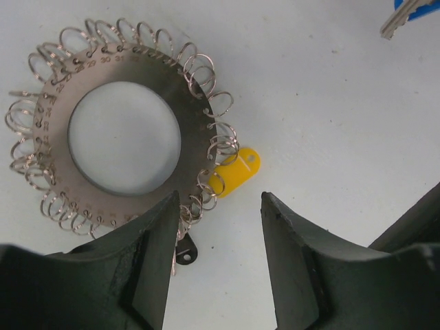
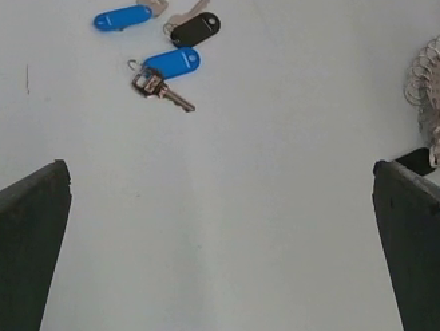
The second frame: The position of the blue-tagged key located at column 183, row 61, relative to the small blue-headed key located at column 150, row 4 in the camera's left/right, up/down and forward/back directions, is 3.0 cm right, 5.0 cm down and 2.1 cm back.
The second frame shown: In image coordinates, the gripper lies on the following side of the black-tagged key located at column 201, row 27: right.
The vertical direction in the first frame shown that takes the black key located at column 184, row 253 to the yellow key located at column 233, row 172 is up.
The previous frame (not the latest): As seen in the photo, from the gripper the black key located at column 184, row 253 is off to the left.
